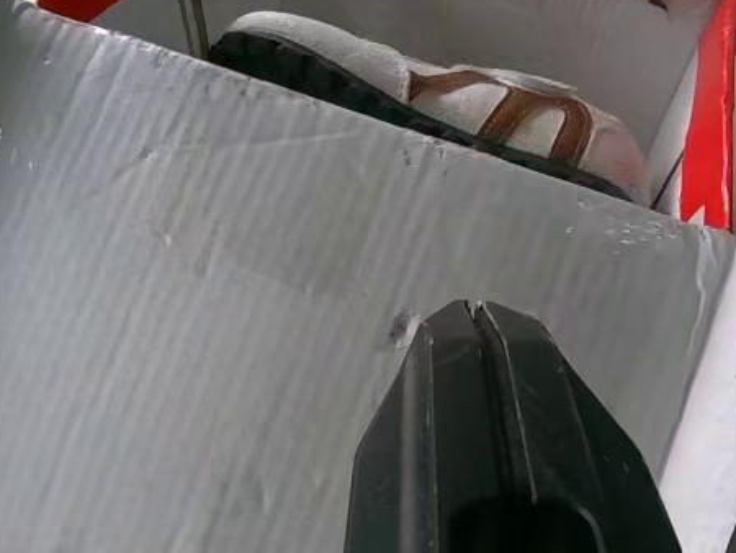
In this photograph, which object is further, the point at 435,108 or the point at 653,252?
the point at 435,108

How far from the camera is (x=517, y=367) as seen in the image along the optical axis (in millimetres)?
73

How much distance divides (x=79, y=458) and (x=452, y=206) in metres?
0.093

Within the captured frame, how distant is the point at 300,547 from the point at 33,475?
2.29 inches

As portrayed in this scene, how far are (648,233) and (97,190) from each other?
4.62 inches

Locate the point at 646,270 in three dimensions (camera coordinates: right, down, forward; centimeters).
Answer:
(5.7, -0.1, 12.8)

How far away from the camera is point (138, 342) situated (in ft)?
0.451

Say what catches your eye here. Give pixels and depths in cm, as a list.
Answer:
- shoebox [224,390]: 13.3 cm
- shoe [437,95]: 16.6 cm

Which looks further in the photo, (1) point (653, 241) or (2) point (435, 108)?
(2) point (435, 108)

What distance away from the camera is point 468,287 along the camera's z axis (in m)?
0.131

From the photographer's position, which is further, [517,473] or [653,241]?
[653,241]

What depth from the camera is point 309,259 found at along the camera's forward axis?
13.5cm

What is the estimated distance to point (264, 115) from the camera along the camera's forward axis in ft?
0.469

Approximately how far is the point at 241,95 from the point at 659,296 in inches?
3.88

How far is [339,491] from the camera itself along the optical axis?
0.418 feet

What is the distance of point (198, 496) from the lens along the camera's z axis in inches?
5.15

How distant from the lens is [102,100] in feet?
0.488

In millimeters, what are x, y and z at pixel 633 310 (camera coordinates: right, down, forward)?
(54, 7, 127)
